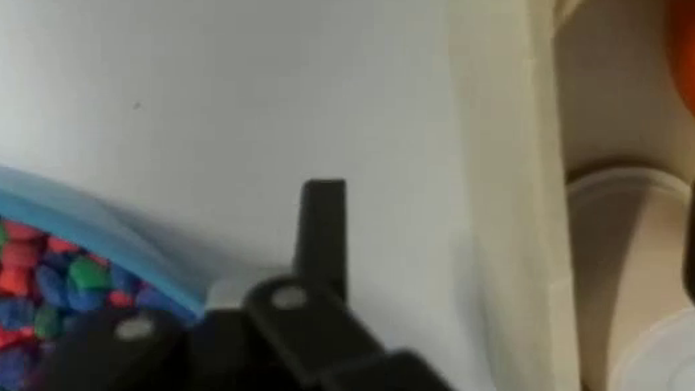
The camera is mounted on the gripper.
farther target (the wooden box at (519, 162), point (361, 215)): point (361, 215)
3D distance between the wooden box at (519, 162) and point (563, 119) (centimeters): 5.3
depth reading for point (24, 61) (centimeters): 20.3
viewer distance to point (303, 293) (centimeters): 12.5
